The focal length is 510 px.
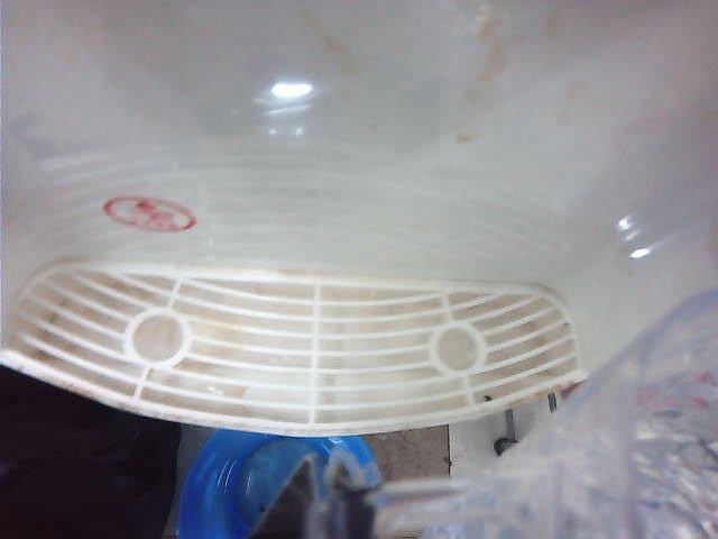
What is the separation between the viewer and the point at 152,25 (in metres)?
0.09

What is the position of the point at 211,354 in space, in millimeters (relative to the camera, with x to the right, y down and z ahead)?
(-62, 33, 203)

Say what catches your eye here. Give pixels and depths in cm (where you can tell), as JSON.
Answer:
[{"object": "mug", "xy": [605, 448]}, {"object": "white drip grille", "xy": [304, 355], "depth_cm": 20.7}, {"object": "red round sticker", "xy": [148, 213], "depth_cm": 16.1}]

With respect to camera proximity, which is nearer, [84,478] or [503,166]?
[503,166]

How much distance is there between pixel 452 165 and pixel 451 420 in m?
0.12

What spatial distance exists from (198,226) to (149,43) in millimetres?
84

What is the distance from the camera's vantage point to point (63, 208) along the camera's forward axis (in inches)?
6.21

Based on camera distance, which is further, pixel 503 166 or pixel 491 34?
pixel 503 166

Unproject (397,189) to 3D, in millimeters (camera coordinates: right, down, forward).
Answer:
(8, -23, 140)

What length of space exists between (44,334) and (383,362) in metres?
0.13

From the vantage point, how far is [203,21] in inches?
3.37

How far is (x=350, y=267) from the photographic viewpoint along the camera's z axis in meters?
0.21

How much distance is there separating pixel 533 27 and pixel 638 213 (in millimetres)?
86

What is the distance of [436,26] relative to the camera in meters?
0.09

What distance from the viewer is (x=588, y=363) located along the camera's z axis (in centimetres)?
21.5

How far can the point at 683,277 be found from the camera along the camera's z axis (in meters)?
0.16

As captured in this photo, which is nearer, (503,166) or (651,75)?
(651,75)

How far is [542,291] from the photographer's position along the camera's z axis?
222mm
